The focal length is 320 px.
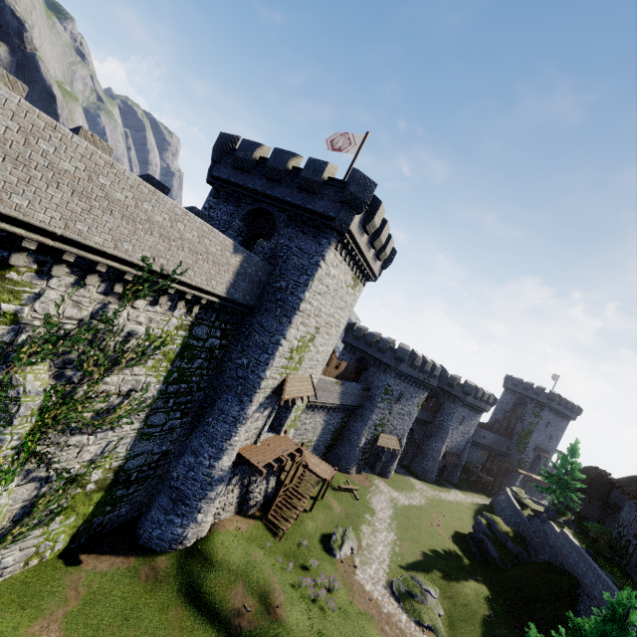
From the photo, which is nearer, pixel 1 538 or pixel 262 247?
pixel 1 538

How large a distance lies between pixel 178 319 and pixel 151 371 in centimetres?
267

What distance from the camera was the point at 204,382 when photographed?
1842 centimetres

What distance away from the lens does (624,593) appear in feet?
34.0

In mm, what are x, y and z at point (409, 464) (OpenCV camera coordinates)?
(15494, 24808, 54188)

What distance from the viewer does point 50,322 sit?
9.76 m

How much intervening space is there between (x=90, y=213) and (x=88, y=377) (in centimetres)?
631

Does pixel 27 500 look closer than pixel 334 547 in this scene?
Yes

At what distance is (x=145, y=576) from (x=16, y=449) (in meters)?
10.0

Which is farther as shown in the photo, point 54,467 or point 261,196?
point 261,196

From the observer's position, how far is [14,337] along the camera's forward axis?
31.1 ft

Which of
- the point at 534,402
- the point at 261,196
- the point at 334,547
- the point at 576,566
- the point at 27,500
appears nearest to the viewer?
the point at 27,500

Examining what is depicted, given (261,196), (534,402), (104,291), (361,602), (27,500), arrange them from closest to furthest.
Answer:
(104,291)
(27,500)
(261,196)
(361,602)
(534,402)

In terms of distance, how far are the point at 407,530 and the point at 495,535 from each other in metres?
10.8

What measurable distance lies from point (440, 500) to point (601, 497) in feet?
62.2

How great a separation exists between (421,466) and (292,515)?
34.4 metres

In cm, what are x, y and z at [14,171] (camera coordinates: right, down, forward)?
(-724, -350, 759)

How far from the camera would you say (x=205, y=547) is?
1759cm

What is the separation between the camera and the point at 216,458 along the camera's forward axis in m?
17.6

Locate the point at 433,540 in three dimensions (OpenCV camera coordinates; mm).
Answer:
(12125, 23463, 33594)

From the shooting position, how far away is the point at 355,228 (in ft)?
61.2

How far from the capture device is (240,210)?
2025cm

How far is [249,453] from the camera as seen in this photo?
19.1m
